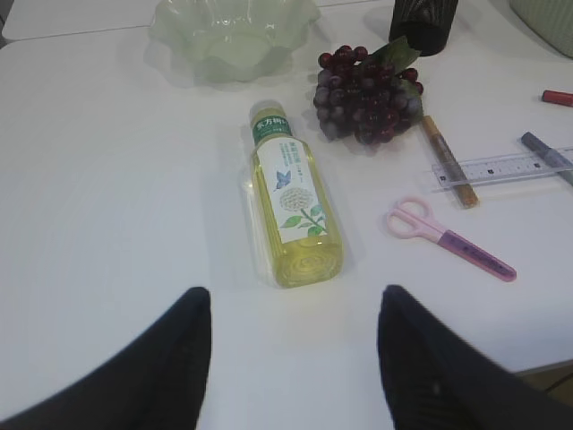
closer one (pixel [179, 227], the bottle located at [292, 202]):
bottle located at [292, 202]
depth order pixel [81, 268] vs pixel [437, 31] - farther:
pixel [437, 31]
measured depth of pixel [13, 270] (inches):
15.8
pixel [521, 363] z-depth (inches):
13.6
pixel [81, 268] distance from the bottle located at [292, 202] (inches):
8.0
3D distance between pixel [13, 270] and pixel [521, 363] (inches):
17.2
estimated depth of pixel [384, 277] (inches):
15.4
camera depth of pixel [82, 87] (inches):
22.4
